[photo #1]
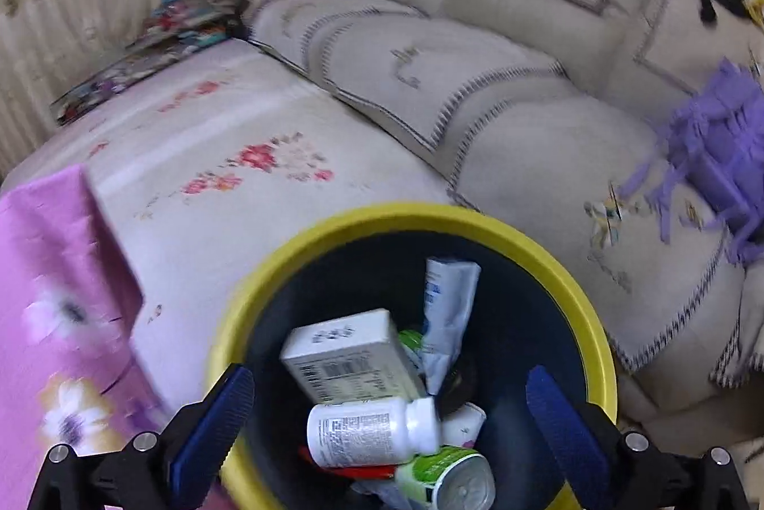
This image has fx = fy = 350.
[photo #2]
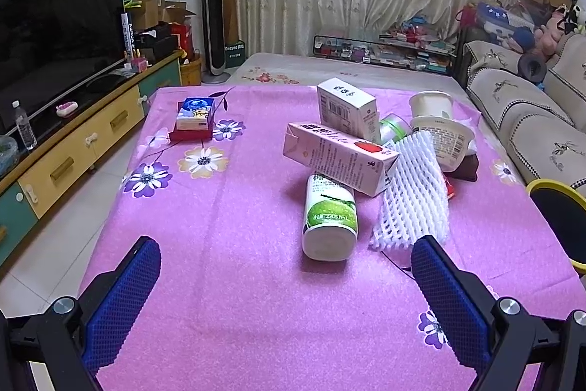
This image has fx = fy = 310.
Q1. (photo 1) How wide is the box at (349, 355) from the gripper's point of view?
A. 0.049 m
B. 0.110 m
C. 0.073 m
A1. C

